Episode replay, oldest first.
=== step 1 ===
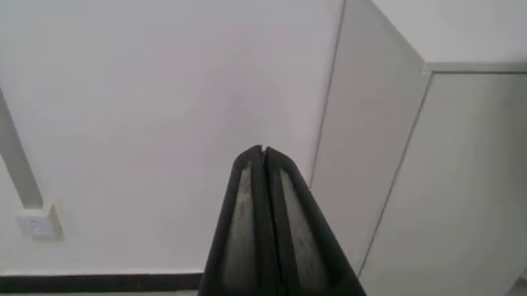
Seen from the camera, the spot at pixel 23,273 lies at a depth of 93 centimeters.
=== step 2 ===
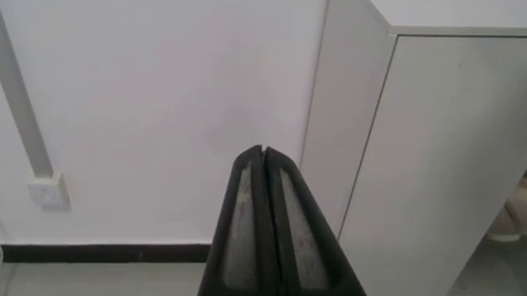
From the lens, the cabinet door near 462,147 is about 56 centimeters away.
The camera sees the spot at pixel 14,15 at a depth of 67 centimeters.
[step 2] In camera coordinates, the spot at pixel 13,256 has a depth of 101 centimeters.
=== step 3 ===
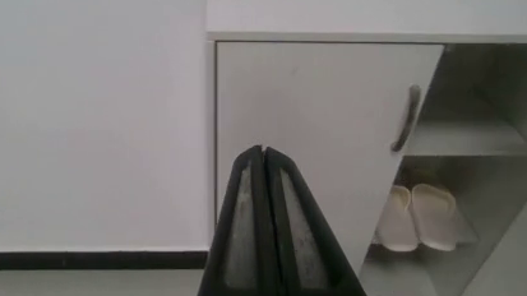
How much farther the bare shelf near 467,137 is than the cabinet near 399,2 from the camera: 16 centimeters.
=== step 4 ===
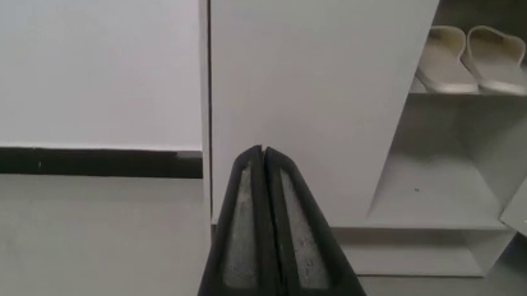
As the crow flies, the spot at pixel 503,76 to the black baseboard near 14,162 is 91 centimeters.
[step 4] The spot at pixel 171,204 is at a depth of 85 centimeters.
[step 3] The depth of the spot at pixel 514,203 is 69 centimeters.
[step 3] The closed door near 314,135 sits 51 centimeters from the camera.
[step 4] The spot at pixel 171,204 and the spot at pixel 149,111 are 19 centimeters apart.
